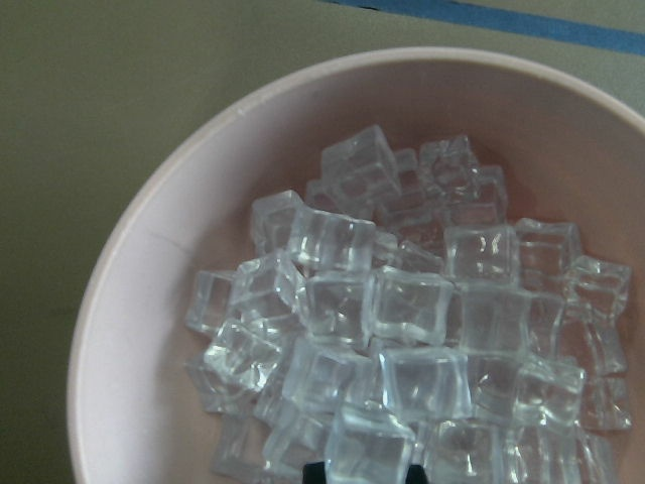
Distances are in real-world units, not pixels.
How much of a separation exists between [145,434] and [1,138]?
0.162 meters

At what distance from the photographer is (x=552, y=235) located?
177 mm

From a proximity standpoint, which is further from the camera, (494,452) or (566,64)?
(566,64)

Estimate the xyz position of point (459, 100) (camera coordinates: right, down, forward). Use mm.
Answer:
(42, -44, 145)

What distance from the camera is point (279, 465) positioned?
167 mm

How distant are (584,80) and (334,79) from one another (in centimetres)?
15.6

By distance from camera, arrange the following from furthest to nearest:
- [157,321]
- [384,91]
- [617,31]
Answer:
[617,31] → [157,321] → [384,91]

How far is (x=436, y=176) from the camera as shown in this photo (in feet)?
0.574

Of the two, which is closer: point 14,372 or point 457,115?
point 457,115

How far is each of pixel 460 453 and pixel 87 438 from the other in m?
0.119

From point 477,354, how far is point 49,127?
215 millimetres

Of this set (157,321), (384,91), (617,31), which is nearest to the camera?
(384,91)

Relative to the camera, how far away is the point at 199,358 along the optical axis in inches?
7.15

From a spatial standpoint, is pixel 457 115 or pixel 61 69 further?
pixel 61 69

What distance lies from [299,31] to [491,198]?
0.392ft

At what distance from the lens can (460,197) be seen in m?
0.176

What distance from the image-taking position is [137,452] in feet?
0.501

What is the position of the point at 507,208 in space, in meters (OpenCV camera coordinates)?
(0.073, -0.013, 0.185)

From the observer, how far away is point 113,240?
0.127 meters

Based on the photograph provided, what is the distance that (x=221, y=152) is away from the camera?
136 mm

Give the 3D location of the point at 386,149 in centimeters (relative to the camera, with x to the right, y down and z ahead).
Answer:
(2.3, -3.4, 17.3)

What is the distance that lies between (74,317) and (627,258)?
0.239 meters

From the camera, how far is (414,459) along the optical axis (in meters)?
0.160
